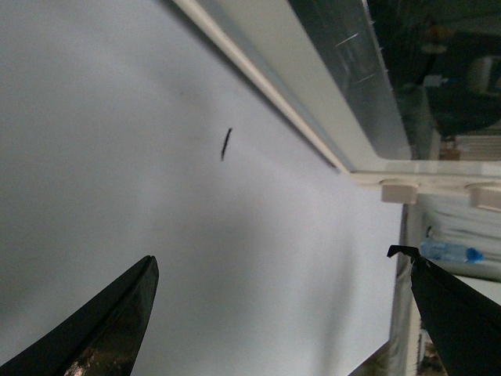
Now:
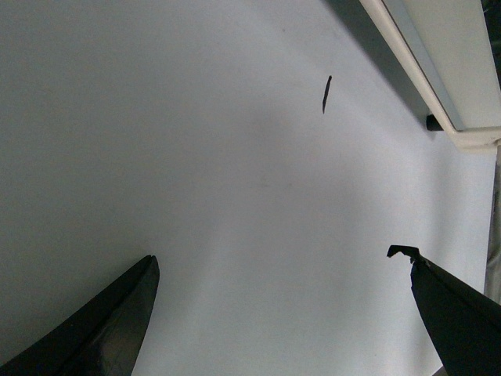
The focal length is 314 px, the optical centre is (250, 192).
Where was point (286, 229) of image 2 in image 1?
[180, 267]
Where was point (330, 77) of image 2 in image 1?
[230, 129]
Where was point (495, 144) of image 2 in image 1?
[380, 184]
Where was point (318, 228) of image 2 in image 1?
[216, 263]
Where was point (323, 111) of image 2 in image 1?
[222, 159]
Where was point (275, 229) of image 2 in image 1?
[168, 267]
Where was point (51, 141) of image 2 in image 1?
out of view
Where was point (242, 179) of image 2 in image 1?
[133, 225]
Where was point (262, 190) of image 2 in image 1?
[155, 233]
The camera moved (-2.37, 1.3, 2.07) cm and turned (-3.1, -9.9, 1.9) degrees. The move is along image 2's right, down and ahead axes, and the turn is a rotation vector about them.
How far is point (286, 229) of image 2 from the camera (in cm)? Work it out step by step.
In image 1: (180, 267)
Lens distortion: small
Corrected for the turn = (180, 267) rotated by (3.1, 9.9, -1.9) degrees = (238, 249)
Shift in x = 238 - 286 = -48 px
Pixels from centre = 238 - 250 = -12 px
Depth = (focal length * move right - pixels from centre * move ahead) / shift = (314 * (-2.37) - (-12) * 2.07) / (-48) = (-744.18 - (-24.84)) / (-48) = -719.34 / (-48) = 15.0 cm
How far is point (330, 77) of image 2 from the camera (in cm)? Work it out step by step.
In image 1: (230, 129)
Lens distortion: small
Corrected for the turn = (230, 129) rotated by (3.1, 9.9, -1.9) degrees = (282, 111)
Shift in x = 282 - 330 = -48 px
Pixels from centre = 282 - 250 = 32 px
Depth = (focal length * move right - pixels from centre * move ahead) / shift = (314 * (-2.37) - 32 * 2.07) / (-48) = (-744.18 - 66.24) / (-48) = -810.42 / (-48) = 16.9 cm
